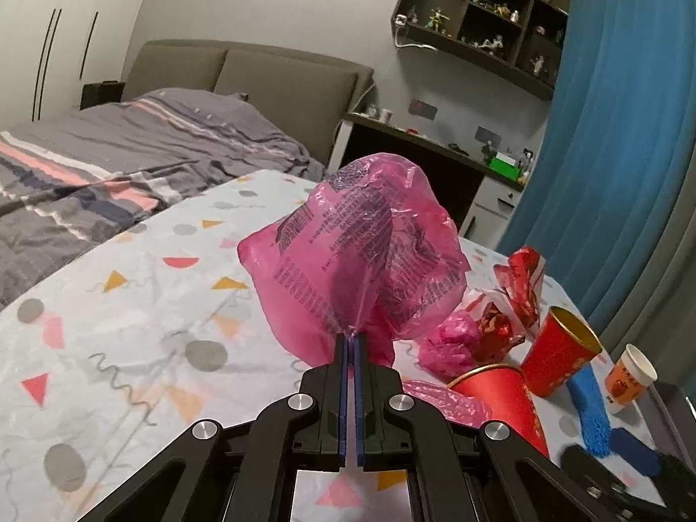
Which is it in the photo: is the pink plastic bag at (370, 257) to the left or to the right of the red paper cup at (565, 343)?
left
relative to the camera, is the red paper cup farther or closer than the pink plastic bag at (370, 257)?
farther
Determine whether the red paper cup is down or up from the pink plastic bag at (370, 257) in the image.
down
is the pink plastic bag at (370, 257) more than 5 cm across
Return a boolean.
true
